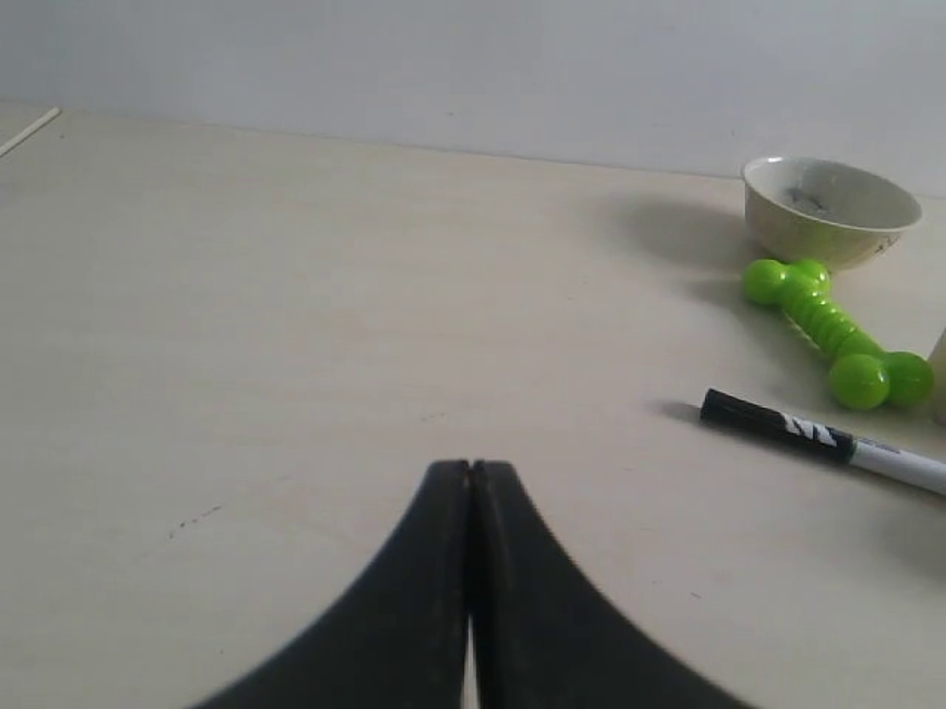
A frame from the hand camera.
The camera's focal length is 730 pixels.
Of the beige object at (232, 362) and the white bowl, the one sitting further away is the white bowl.
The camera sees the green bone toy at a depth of 40 cm.
